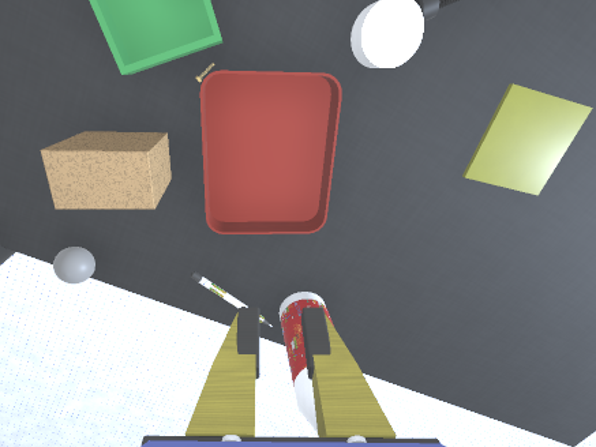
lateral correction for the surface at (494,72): Right.
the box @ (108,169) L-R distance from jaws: Left: 12.3 cm.
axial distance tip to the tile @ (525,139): 24.7 cm.
